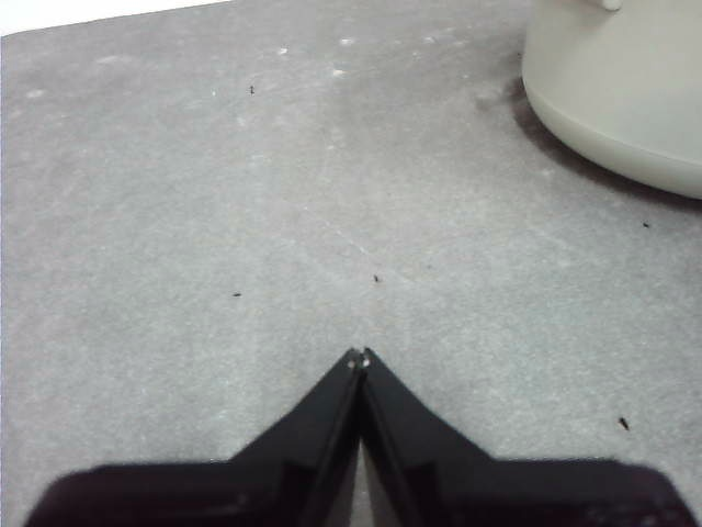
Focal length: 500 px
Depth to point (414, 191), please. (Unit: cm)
30.6 cm
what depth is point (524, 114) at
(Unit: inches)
14.2 in
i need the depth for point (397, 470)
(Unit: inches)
3.1 in
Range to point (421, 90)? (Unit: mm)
404 mm
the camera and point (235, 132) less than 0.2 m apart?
No
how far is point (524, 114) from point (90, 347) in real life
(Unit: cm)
31.3 cm
